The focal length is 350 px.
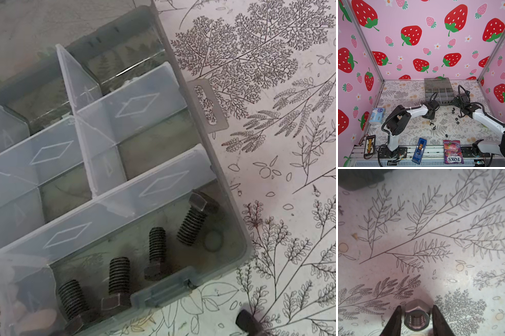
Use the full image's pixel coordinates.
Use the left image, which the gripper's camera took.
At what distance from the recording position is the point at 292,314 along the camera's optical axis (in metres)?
0.21

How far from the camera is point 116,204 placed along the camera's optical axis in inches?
9.36

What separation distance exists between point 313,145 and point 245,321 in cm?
12.3

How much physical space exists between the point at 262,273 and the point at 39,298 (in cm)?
15.0

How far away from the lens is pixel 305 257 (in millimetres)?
218

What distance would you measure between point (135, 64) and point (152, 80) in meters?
0.08

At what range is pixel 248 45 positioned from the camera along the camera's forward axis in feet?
0.94

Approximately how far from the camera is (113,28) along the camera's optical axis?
0.934 ft

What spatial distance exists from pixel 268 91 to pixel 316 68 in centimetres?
4.2

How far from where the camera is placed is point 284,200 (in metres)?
0.23

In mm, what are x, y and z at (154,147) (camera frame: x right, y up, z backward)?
(-8, 16, -288)

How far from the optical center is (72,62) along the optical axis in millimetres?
287

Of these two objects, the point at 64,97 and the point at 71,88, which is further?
the point at 64,97

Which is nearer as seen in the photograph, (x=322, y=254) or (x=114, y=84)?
(x=322, y=254)

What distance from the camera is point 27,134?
338mm

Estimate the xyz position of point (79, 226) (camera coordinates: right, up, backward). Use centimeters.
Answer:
(-5.5, -3.6, -24.8)

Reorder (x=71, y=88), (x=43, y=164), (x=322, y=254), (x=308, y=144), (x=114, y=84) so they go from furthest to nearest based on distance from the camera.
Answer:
1. (x=114, y=84)
2. (x=43, y=164)
3. (x=71, y=88)
4. (x=308, y=144)
5. (x=322, y=254)

